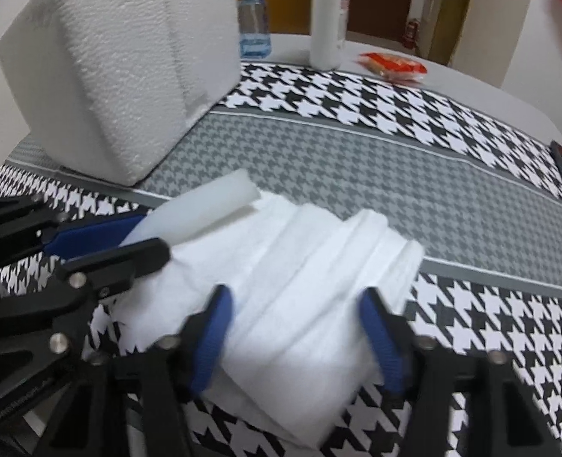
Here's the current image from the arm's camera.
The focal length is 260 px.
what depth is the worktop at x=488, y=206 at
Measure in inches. 6.1 inches
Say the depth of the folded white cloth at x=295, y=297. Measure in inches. 4.6 inches
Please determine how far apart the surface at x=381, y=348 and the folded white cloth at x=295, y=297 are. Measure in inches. 1.8 inches
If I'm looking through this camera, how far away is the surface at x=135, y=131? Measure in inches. 5.7 inches
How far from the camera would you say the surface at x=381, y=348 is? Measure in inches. 3.2 inches
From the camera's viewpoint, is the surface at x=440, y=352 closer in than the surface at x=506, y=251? yes
